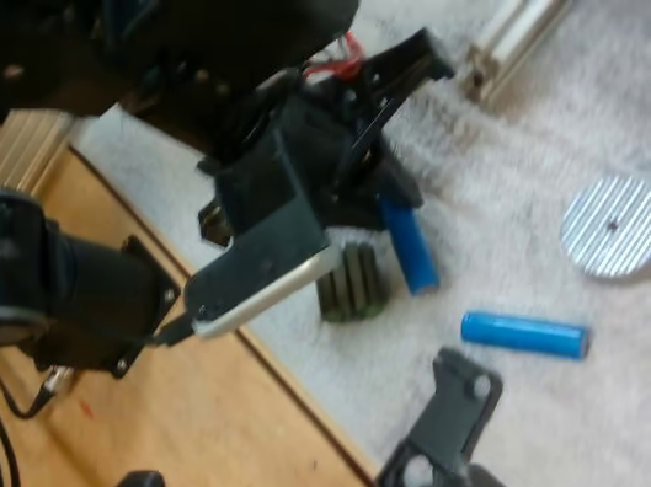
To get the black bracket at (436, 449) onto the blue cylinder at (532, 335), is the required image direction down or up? up
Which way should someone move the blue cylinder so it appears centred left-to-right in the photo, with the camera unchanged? left
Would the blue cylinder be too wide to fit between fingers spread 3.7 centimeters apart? no
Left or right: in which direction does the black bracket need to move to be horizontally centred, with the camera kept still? left
